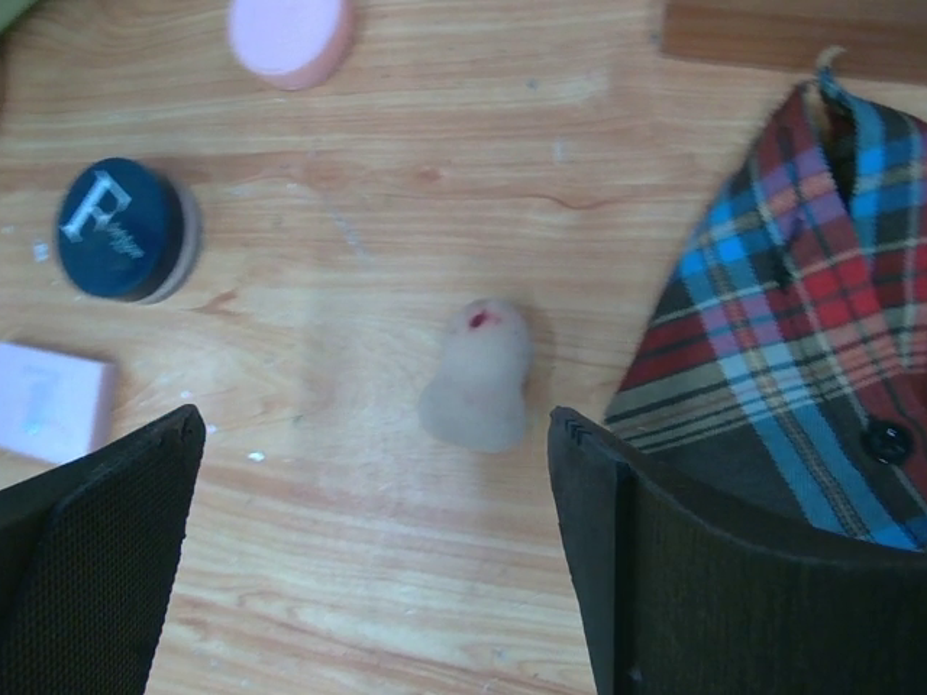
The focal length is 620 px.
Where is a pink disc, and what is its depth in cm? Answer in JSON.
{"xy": [290, 35], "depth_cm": 26.0}
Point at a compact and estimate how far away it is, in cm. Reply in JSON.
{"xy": [132, 216], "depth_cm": 27.0}
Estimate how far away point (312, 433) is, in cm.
26.3
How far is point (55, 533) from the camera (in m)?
0.09
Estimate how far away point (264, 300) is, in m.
0.28
